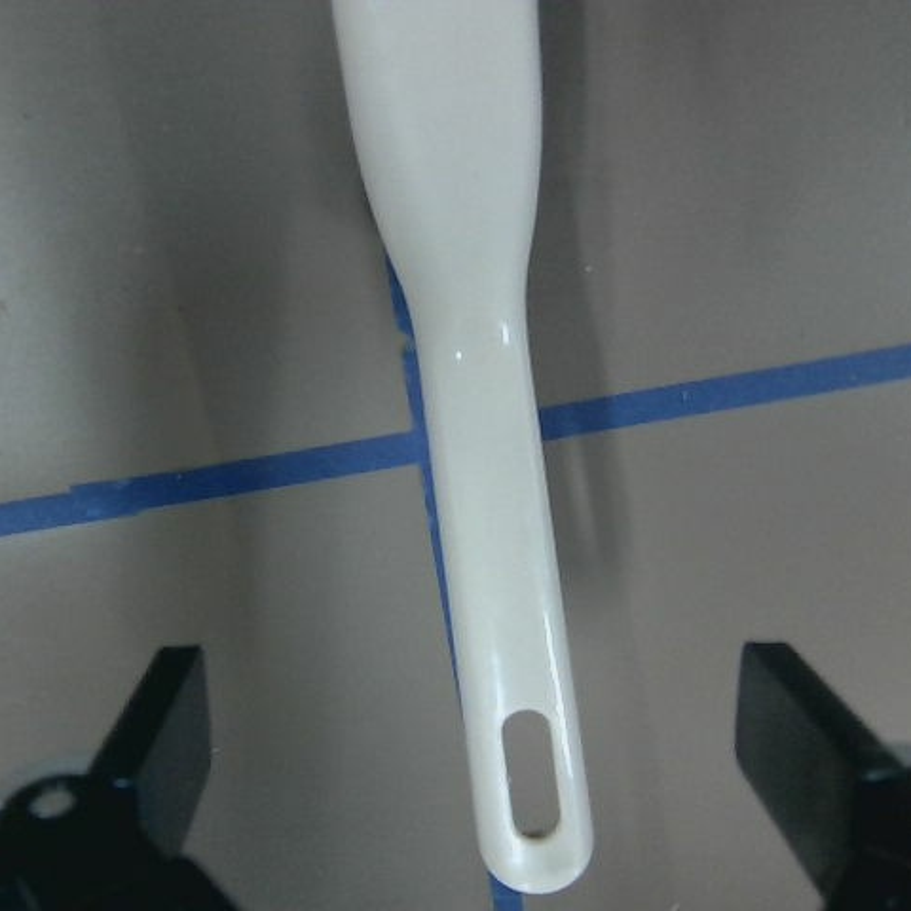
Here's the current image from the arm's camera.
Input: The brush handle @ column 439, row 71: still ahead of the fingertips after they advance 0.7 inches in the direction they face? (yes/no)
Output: yes
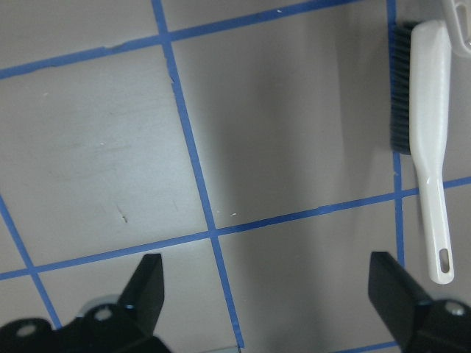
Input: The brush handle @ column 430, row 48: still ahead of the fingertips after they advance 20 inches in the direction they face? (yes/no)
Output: no
